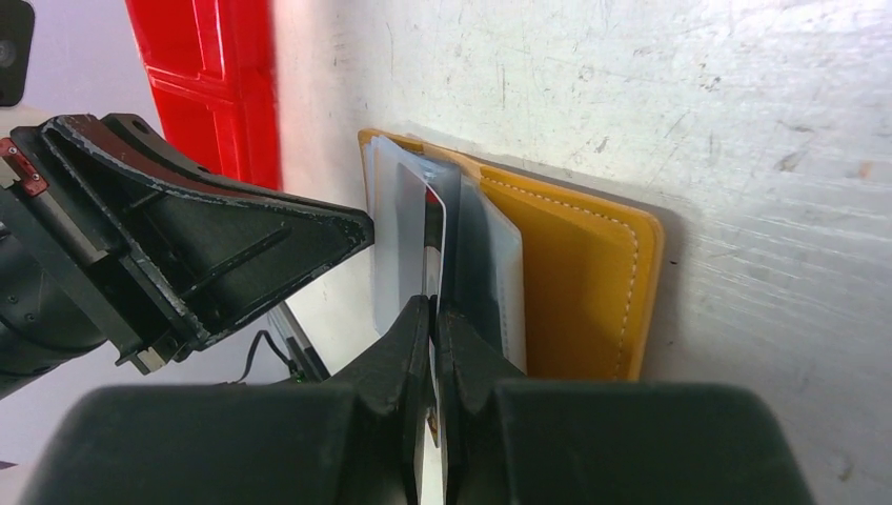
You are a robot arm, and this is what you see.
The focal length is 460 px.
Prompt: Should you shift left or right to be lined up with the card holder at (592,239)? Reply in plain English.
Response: For alignment with the card holder at (592,239), the direction of travel is right.

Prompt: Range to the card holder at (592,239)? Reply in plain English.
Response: From the lens, the card holder at (592,239) is about 10.3 centimeters away.

